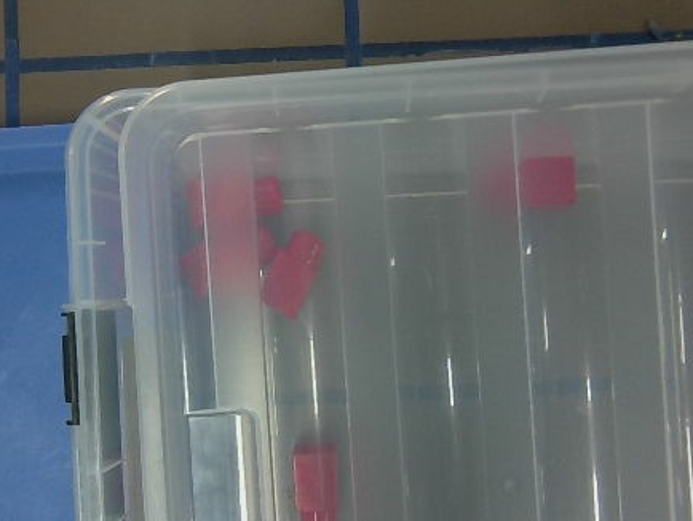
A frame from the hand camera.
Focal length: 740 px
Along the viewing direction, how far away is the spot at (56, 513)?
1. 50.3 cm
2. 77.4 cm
1
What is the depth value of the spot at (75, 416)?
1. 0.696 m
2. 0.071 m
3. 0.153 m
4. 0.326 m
4
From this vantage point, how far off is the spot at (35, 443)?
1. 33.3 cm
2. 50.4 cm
2
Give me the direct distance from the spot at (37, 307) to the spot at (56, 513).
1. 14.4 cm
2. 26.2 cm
1
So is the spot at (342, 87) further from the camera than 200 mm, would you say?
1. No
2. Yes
2
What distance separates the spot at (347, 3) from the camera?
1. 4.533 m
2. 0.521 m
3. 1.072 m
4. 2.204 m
2
